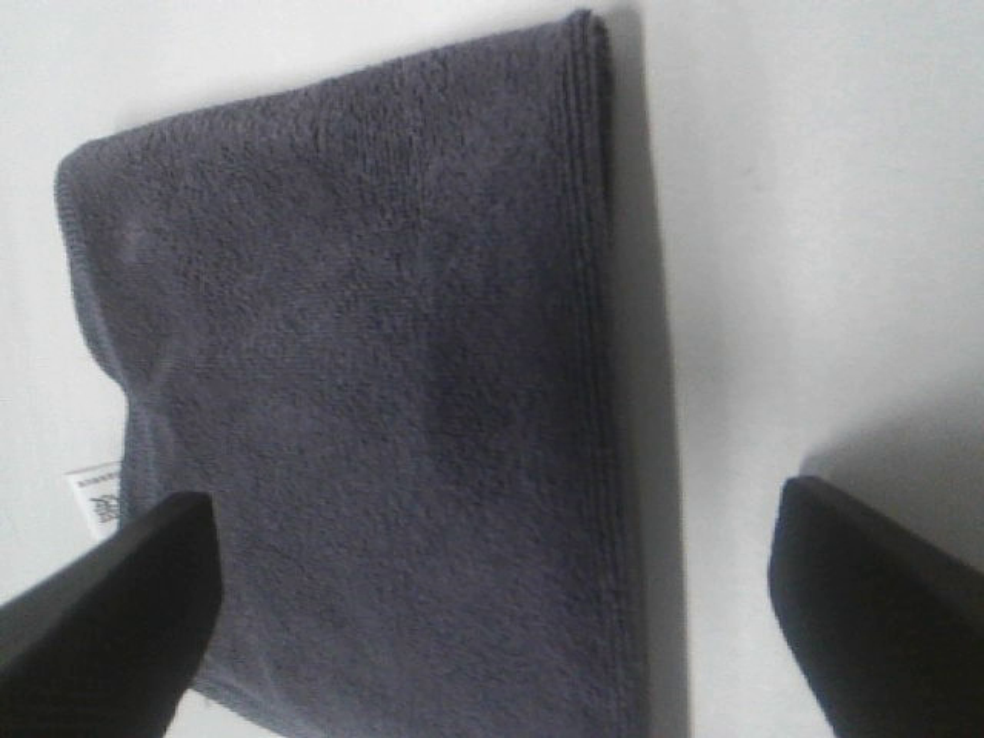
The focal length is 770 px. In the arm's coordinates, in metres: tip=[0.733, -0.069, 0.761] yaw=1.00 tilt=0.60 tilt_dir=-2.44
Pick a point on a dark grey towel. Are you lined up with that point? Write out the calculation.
Dark grey towel: pixel (335, 277)
Where the gripper would land if it went straight down: (520, 523)
Offset right in the image ~ -0.040 m
Offset up in the image ~ 0.038 m
Image right, in the arm's axes = (cos(yaw), sin(yaw)) = (cos(1.00), sin(1.00)) = (0.540, 0.841)
Image up, in the arm's axes = (-sin(yaw), cos(yaw)) = (-0.841, 0.540)
Move = offset right * image right + offset up * image up = -0.040 * (0.540, 0.841) + 0.038 * (-0.841, 0.540) = (-0.054, -0.013) m
New position = tip + move = (0.733, -0.069) + (-0.054, -0.013) = (0.679, -0.082) m
Length of the move = sqrt((-0.054)**2 + (-0.013)**2) = 0.056 m
Lined up (within 0.02 m)? 0.056 >= 0.02, so no
